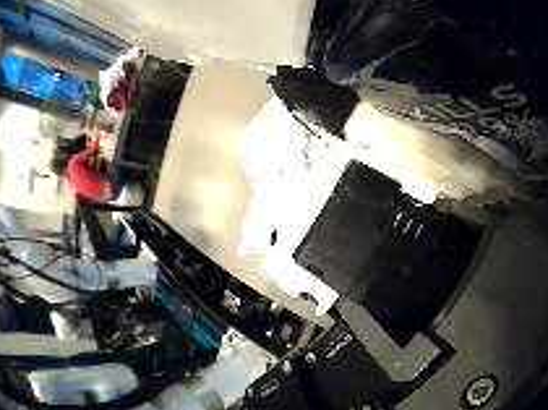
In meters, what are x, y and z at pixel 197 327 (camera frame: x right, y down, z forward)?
(-0.206, 0.356, 0.503)

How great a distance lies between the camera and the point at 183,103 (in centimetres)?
67.5

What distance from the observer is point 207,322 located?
1.596 ft

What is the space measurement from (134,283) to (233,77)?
2.502ft

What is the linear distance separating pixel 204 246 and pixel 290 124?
0.417 meters

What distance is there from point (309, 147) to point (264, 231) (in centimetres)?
20.2

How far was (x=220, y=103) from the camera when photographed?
0.556 metres

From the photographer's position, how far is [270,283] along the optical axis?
1.476 ft

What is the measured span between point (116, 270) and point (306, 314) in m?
0.572

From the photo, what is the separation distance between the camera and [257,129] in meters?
0.382

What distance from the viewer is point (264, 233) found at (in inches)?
17.37

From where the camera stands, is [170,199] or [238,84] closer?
[238,84]

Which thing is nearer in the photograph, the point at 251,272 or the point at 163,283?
the point at 251,272

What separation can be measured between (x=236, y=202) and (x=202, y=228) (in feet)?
0.497

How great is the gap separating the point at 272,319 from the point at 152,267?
20.85 inches

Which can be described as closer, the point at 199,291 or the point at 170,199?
the point at 199,291

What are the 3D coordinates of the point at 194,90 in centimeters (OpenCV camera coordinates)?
(-31.4, -43.6, 64.5)

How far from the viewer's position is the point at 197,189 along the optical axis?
0.588m

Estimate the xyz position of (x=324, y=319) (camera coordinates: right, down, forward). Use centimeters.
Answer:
(10.3, 23.9, 38.4)

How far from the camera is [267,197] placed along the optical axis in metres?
0.411

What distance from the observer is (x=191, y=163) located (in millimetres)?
611
